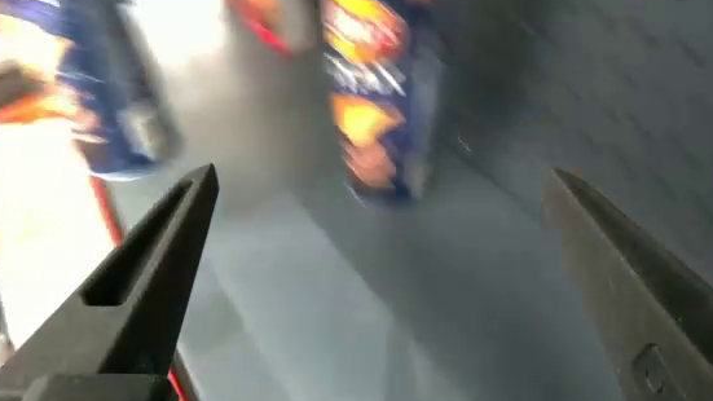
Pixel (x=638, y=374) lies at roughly 83 millimeters from the camera.
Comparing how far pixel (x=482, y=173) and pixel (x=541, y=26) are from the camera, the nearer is pixel (x=541, y=26).
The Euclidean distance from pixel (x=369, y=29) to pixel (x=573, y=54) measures 136 millimeters.
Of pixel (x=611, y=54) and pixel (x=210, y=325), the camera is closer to pixel (x=611, y=54).
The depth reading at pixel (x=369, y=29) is 241 millimeters.
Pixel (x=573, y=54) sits 271 millimeters from the camera.
